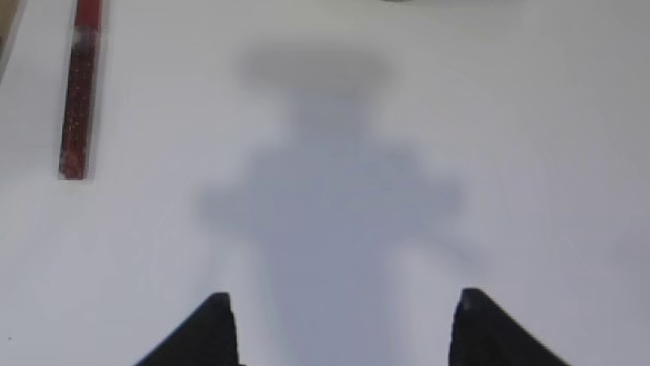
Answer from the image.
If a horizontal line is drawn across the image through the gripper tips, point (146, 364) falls below it.
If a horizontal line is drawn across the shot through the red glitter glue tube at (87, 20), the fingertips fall below it.
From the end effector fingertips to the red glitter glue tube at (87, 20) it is 0.313 metres.
